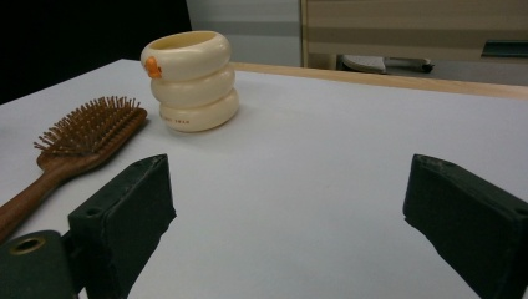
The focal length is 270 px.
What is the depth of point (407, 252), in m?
0.174
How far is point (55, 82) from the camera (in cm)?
124.8
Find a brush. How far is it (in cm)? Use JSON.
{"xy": [85, 138], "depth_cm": 29.1}
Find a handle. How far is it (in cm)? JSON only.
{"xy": [19, 208], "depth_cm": 23.5}
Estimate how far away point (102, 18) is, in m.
1.339
